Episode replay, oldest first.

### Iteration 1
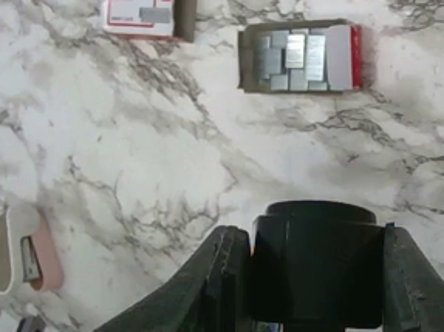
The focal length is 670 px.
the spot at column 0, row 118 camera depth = 22.7 in
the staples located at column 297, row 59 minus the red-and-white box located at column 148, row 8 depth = -2.7 in
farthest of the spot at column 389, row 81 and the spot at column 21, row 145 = The spot at column 21, row 145

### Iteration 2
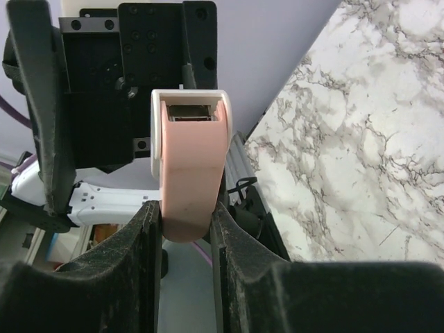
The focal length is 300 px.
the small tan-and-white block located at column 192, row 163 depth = 4.1 in
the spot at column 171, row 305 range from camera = 30.0 in
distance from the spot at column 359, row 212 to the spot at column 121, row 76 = 12.8 in

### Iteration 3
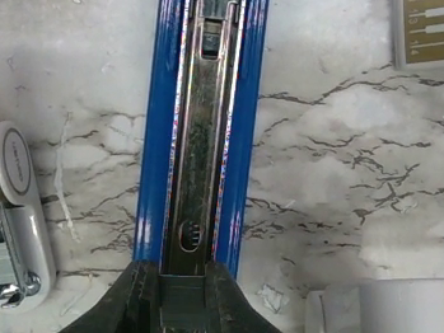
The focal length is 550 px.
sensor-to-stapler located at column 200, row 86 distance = 5.8 in

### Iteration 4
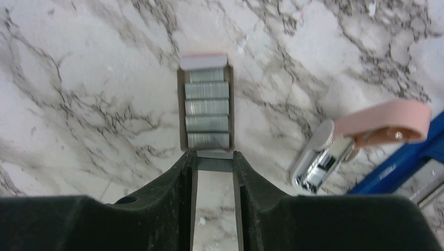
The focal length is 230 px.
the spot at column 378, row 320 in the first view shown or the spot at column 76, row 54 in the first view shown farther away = The spot at column 76, row 54 in the first view shown
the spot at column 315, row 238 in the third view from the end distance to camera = 16.9 in

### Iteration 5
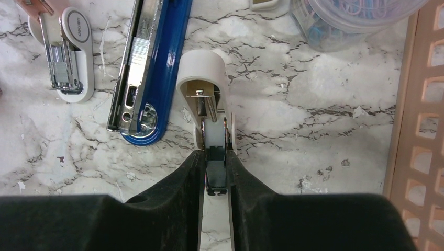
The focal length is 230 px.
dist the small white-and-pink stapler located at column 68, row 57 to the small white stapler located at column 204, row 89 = 4.6 in
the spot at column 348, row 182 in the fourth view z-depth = 7.7 in
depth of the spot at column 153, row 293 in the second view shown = 4.0 in
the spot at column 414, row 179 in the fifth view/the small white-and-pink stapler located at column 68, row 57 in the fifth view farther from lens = The small white-and-pink stapler located at column 68, row 57 in the fifth view
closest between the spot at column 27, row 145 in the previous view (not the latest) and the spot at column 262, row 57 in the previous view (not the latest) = The spot at column 262, row 57 in the previous view (not the latest)
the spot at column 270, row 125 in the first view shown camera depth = 15.7 in
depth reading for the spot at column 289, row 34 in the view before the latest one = 6.7 in
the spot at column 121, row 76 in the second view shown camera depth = 7.6 in
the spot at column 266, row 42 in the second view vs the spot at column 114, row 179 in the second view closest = The spot at column 266, row 42 in the second view
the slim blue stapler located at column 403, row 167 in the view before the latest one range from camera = 7.0 in
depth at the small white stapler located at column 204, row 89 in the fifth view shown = 4.2 in
